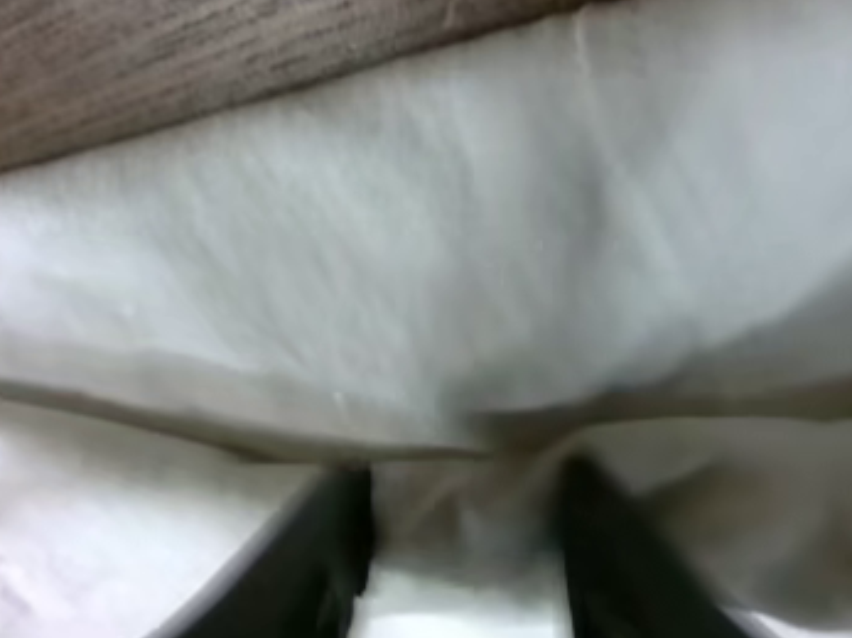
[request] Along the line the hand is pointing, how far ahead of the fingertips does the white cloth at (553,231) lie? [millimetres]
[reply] ~10 mm
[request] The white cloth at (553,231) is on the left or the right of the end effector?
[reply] right
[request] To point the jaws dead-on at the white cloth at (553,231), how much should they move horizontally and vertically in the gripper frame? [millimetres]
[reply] right 10 mm, up 30 mm
